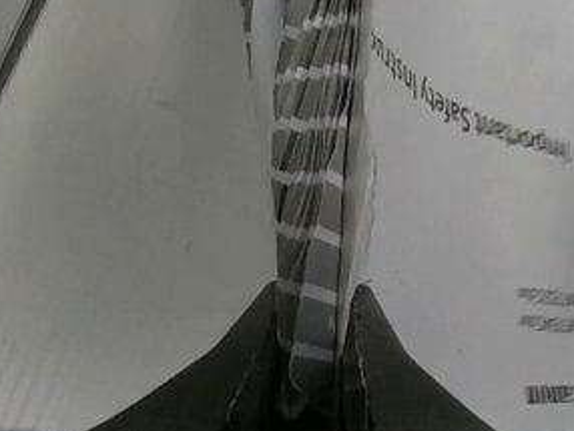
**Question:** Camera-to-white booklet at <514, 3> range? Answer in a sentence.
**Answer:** From where the picture was taken, the white booklet at <514, 3> is about 26.6 cm away.

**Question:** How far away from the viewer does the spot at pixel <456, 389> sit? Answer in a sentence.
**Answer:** The z-distance from the camera to the spot at pixel <456, 389> is 23.4 cm.

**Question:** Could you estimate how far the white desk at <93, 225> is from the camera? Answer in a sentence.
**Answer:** In this image, the depth of the white desk at <93, 225> is roughly 23.6 cm.

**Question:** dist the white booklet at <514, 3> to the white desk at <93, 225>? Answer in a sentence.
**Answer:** The white booklet at <514, 3> and the white desk at <93, 225> are 15.8 cm apart.

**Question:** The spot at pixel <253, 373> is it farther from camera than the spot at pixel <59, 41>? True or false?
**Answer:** False.

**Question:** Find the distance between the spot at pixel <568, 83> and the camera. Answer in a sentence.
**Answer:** The z-distance from the camera to the spot at pixel <568, 83> is 26.1 cm.

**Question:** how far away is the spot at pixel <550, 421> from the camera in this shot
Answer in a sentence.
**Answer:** The spot at pixel <550, 421> is at a depth of 23.4 cm.

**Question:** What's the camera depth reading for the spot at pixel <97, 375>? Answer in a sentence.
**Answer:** The camera depth at the spot at pixel <97, 375> is 22.7 cm.

